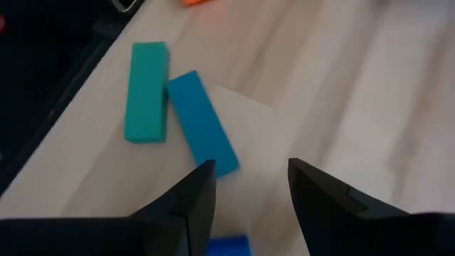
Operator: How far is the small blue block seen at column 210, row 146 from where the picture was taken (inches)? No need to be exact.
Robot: approx. 6 in
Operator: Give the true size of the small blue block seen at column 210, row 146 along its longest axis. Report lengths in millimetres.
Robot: approx. 73 mm
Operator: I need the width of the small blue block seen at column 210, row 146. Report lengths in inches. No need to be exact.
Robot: approx. 1 in
